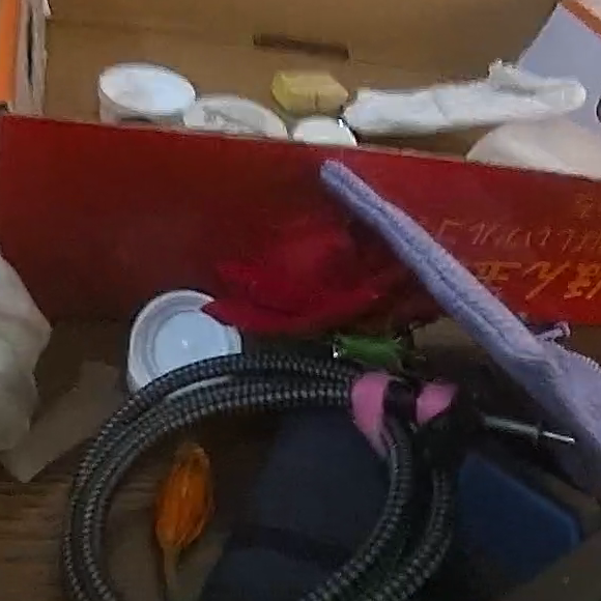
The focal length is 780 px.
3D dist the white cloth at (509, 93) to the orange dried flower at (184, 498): 0.25m.
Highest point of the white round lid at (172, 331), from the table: 0.03m.
